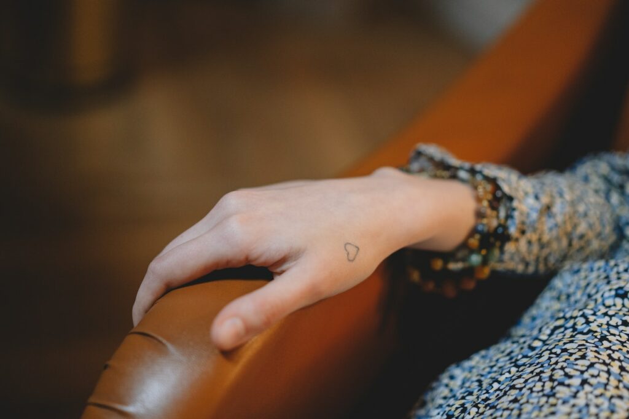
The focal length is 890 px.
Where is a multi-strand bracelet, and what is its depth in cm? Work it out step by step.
Location: (473, 244)
Edges: (446, 295), (478, 171)
Size in pixels = sqrt((478 - 446)**2 + (295 - 171)**2) = 128 px
Physical size ~ 7.5 cm
Distance = focal length * physical size / size in pixels = 890 * 7.5 / 128 = 52.1 cm
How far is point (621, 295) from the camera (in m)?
0.46
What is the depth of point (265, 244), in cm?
42.0
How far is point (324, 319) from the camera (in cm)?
44.5
